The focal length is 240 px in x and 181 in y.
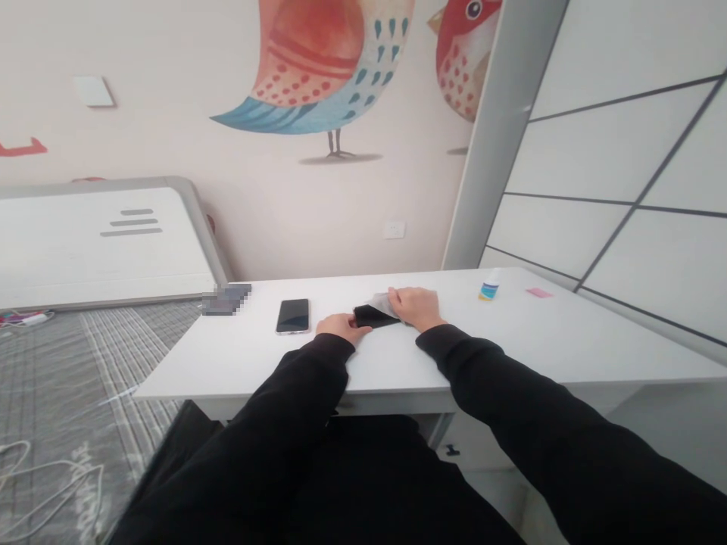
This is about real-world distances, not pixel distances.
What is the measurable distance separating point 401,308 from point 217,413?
41.9 centimetres

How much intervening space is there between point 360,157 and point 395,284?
65.4 centimetres

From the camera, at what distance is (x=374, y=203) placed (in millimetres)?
1004

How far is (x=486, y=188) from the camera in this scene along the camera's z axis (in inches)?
36.46

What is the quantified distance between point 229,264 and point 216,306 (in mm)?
455

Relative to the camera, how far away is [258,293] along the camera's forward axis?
0.639 meters

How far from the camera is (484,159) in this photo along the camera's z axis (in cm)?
90.0

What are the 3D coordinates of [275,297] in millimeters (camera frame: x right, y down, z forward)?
(-236, 88, 609)

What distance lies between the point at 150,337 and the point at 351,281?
693 millimetres

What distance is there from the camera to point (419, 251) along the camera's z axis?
1183 millimetres

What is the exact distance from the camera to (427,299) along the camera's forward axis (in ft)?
1.641

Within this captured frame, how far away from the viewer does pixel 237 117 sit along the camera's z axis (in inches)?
28.24

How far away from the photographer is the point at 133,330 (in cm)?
69.7

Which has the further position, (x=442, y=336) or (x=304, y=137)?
(x=304, y=137)

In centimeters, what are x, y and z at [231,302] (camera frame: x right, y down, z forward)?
(-34.8, 10.7, 58.5)

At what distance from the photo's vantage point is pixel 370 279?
2.088ft

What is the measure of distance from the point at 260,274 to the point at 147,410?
71.0 cm

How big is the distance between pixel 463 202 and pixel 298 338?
93.1 centimetres

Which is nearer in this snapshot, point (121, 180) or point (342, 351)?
point (342, 351)

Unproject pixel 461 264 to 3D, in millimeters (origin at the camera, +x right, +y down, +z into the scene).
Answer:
(420, -43, 1147)
